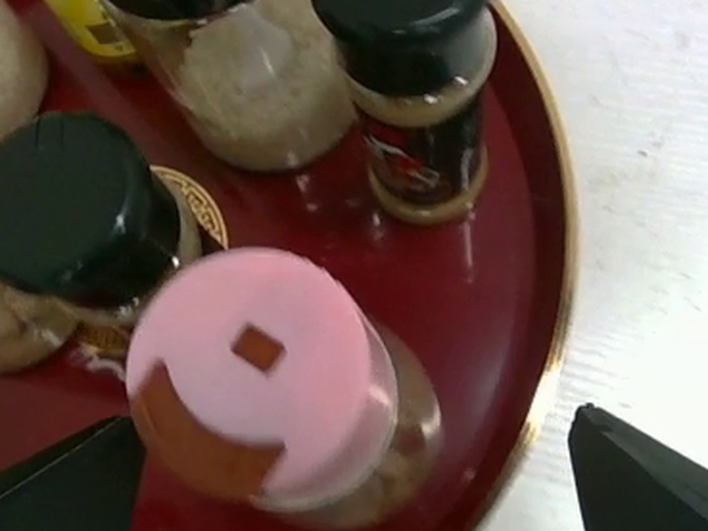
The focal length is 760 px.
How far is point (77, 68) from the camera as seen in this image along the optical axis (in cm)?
30.1

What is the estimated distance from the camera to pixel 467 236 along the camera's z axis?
0.25m

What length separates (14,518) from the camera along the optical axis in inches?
3.85

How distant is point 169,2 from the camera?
0.601 feet

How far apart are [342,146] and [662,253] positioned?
0.375 feet

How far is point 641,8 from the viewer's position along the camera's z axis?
0.27m

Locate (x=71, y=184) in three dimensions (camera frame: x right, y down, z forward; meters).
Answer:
(-0.057, -0.016, 0.157)

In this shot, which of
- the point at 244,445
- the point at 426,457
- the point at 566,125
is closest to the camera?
the point at 244,445

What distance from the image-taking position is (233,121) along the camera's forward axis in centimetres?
23.8

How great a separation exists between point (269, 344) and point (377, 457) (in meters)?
0.03

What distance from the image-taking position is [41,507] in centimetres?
10.5

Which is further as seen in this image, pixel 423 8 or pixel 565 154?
pixel 565 154

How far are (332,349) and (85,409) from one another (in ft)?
0.49

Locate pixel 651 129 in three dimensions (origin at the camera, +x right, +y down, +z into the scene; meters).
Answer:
(0.102, -0.046, 0.259)

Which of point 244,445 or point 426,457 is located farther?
point 426,457

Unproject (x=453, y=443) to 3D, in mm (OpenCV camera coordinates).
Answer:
(31, 55, 228)

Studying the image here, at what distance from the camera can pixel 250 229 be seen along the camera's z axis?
0.872 feet

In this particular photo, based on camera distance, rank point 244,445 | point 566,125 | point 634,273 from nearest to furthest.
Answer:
point 244,445 → point 634,273 → point 566,125

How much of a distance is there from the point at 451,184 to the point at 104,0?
0.11 m

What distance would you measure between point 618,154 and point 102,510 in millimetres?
203

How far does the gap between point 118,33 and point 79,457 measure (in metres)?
0.18

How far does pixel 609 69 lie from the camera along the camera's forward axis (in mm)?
269

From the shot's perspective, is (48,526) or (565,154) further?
(565,154)
